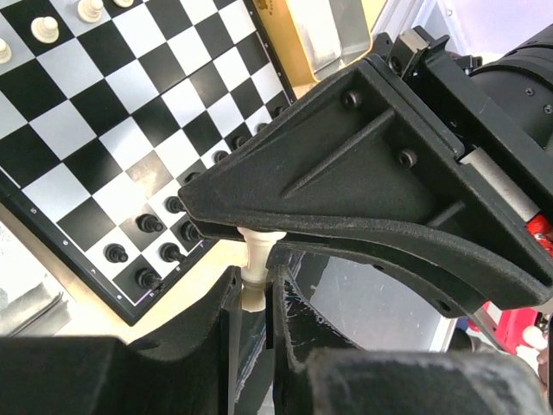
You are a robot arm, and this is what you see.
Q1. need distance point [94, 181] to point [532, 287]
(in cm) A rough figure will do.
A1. ~28 centimetres

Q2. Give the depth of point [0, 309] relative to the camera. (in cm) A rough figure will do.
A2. ~27 centimetres

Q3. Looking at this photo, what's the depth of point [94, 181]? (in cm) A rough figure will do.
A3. ~29 centimetres

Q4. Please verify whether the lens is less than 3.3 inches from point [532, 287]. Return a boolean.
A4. false

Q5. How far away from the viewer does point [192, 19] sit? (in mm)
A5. ~325 millimetres

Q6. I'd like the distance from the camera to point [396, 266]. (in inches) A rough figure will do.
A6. ~6 inches

